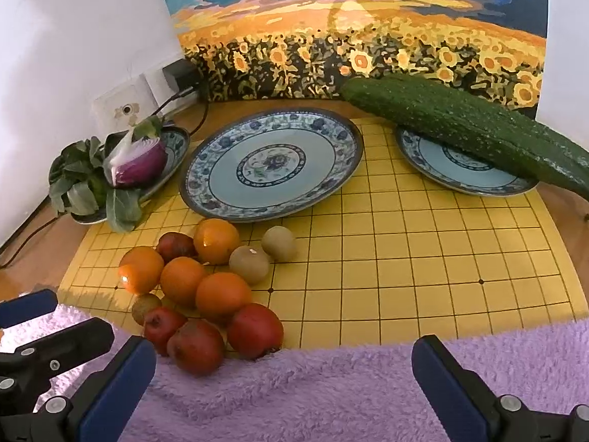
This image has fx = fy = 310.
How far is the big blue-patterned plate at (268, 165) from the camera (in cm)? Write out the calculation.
True size ≈ 17.6 cm
Edges: (180, 190), (362, 139)
Size in pixels = √((362 - 180)² + (190 - 139)²) = 189 px
Distance from the camera = focal length × true size / size in pixels = 310 × 17.6 / 189 = 28.9 cm
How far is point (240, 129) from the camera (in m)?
0.337
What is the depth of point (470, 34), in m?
0.227
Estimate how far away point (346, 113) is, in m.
0.349
